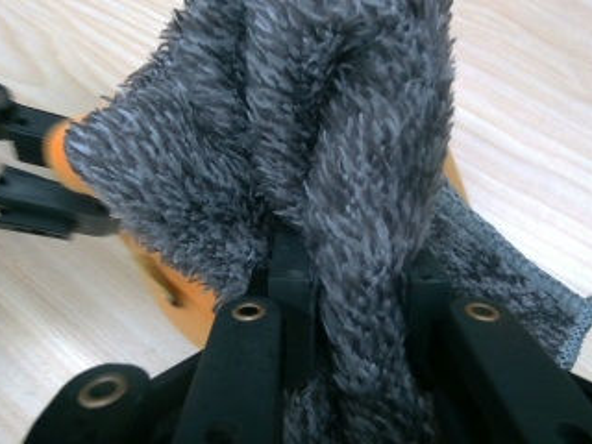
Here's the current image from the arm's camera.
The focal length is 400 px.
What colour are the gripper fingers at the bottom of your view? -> Black
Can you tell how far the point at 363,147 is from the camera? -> Around 7.5 cm.
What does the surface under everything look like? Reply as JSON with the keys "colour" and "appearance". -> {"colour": "pale beige", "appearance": "wood grain"}
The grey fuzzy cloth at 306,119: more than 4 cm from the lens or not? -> Yes.
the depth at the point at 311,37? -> 7.4 cm or so.
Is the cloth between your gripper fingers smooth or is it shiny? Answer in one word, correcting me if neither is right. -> Fuzzy
